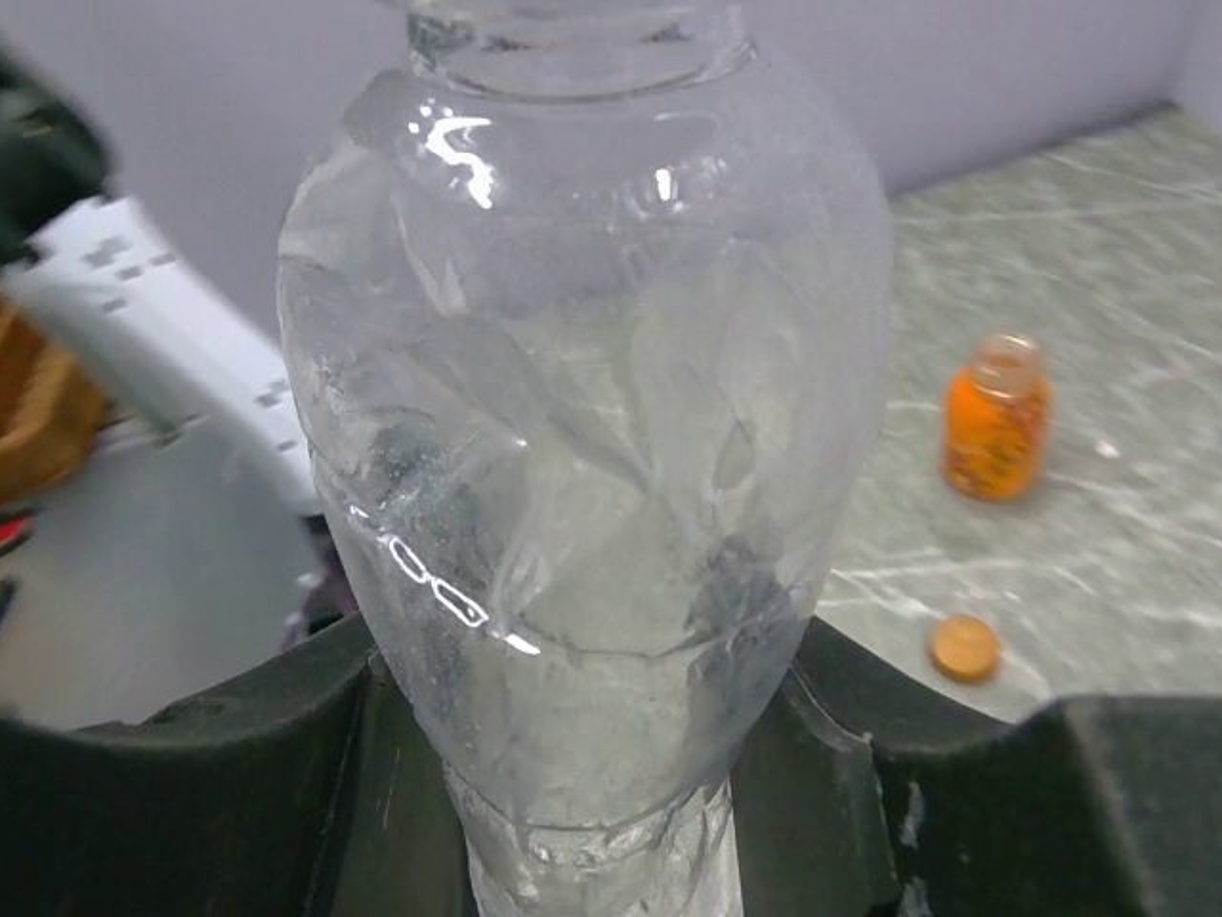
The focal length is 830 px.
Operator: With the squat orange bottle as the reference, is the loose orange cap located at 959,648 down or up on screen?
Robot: Down
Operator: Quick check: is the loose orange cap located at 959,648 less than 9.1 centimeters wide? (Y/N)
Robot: Y
